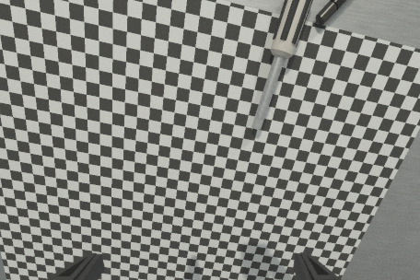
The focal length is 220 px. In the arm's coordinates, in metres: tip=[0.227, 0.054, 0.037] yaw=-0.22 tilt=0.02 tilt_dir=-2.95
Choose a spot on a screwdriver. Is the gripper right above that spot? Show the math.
Screwdriver: at (286, 37)
Going straight down, the gripper lands at: (215, 158)
Offset right in the image ≈ 0.055 m
Offset up in the image ≈ 0.102 m
Image right, in the arm's axes = (cos(yaw), sin(yaw)) = (cos(-0.22), sin(-0.22)) = (0.976, -0.218)
Image up, in the arm's axes = (-sin(yaw), cos(yaw)) = (0.218, 0.976)
Move = offset right × image right + offset up × image up = 0.055 × (0.976, -0.218) + 0.102 × (0.218, 0.976) = (0.076, 0.088) m
Goal = tip + move = (0.227, 0.054) + (0.076, 0.088) = (0.303, 0.142) m
Length of the move = √(0.076² + 0.088²) = 0.116 m
Lined up (within 0.02 m)? 0.116 ≥ 0.02, so no
